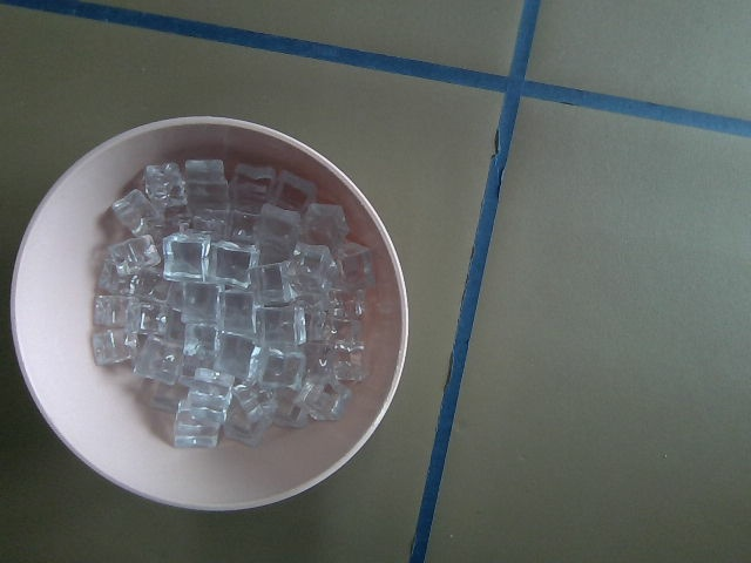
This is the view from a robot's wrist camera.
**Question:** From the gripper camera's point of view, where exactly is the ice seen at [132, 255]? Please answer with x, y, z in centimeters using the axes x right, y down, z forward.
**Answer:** -14.2, -1.4, 31.4

